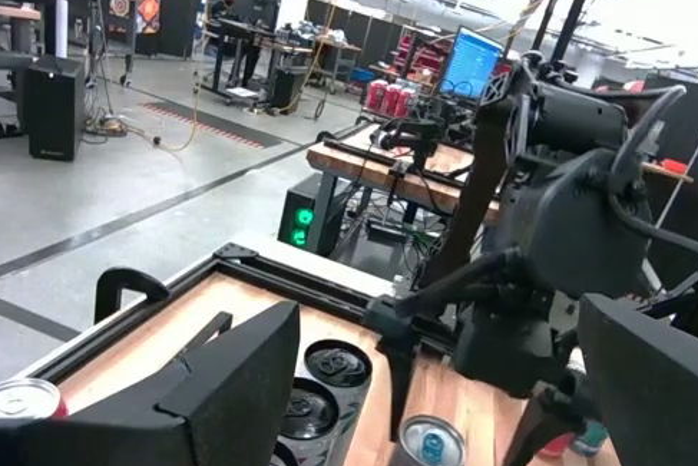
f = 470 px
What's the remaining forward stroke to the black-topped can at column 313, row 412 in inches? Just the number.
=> 6.1
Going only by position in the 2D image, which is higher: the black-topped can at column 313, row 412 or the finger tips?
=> The finger tips.
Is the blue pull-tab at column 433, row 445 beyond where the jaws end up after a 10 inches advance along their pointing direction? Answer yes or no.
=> No.
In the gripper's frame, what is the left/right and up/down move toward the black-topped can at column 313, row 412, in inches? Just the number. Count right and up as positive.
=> [-2.4, -6.2]
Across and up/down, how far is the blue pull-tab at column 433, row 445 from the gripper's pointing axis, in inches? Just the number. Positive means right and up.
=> [0.9, -7.8]
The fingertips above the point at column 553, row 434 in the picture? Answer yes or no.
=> Yes.
